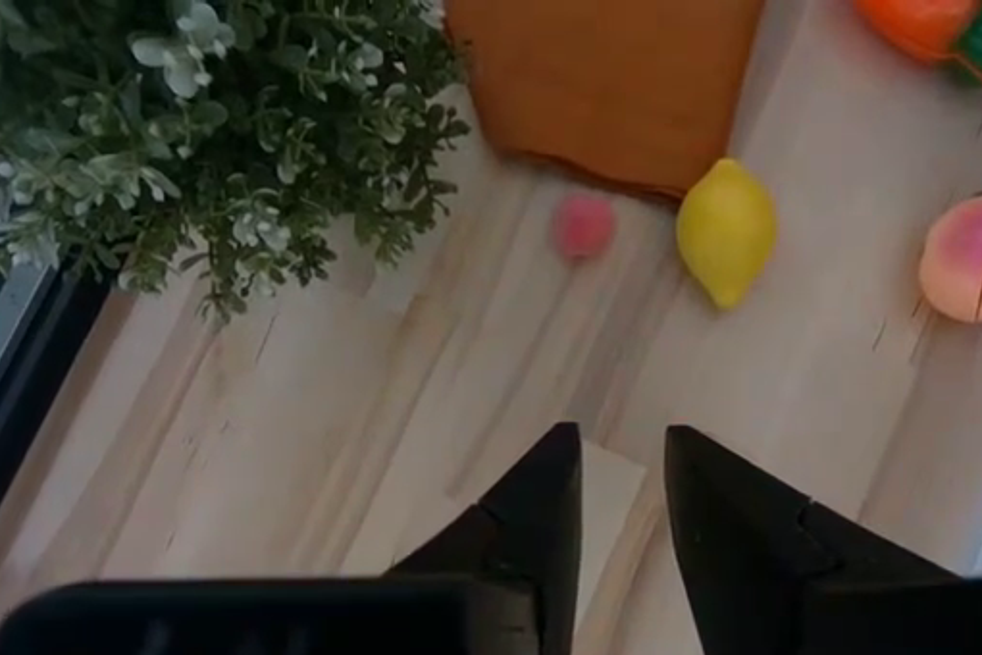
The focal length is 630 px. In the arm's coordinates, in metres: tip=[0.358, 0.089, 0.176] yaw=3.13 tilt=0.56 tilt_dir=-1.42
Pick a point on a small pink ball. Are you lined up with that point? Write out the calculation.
Small pink ball: pixel (584, 230)
Spot straight below the gripper: (631, 475)
Gap right in the picture ≈ -0.019 m
Gap up in the picture ≈ 0.111 m
Picture right, in the arm's axes = (cos(yaw), sin(yaw)) = (cos(3.13), sin(3.13)) = (-1.000, 0.012)
Picture up, in the arm's axes = (-sin(yaw), cos(yaw)) = (-0.012, -1.000)
Move = gap right · picture right + gap up · picture up = -0.019 · (-1.000, 0.012) + 0.111 · (-0.012, -1.000) = (0.018, -0.111) m
Goal = tip + move = (0.358, 0.089) + (0.018, -0.111) = (0.376, -0.022) m
Distance to move = √(0.018² + (-0.111)²) = 0.112 m
Lined up (within 0.02 m)? 0.112 ≥ 0.02, so no
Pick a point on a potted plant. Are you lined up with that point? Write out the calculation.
Potted plant: pixel (176, 128)
Spot straight below the gripper: (631, 475)
Gap right in the picture ≈ -0.110 m
Gap up in the picture ≈ 0.083 m
Picture right, in the arm's axes = (cos(yaw), sin(yaw)) = (cos(3.13), sin(3.13)) = (-1.000, 0.012)
Picture up, in the arm's axes = (-sin(yaw), cos(yaw)) = (-0.012, -1.000)
Move = gap right · picture right + gap up · picture up = -0.110 · (-1.000, 0.012) + 0.083 · (-0.012, -1.000) = (0.109, -0.084) m
Goal = tip + move = (0.358, 0.089) + (0.109, -0.084) = (0.467, 0.005) m
Distance to move = √(0.109² + (-0.084)²) = 0.138 m
Lined up (within 0.02 m)? 0.138 ≥ 0.02, so no
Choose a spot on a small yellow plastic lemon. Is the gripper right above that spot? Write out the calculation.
Small yellow plastic lemon: pixel (724, 222)
Spot straight below the gripper: (631, 475)
Gap right in the picture ≈ 0.042 m
Gap up in the picture ≈ 0.103 m
Picture right, in the arm's axes = (cos(yaw), sin(yaw)) = (cos(3.13), sin(3.13)) = (-1.000, 0.012)
Picture up, in the arm's axes = (-sin(yaw), cos(yaw)) = (-0.012, -1.000)
Move = gap right · picture right + gap up · picture up = 0.042 · (-1.000, 0.012) + 0.103 · (-0.012, -1.000) = (-0.043, -0.102) m
Goal = tip + move = (0.358, 0.089) + (-0.043, -0.102) = (0.315, -0.013) m
Distance to move = √((-0.043)² + (-0.102)²) = 0.111 m
Lined up (within 0.02 m)? 0.111 ≥ 0.02, so no
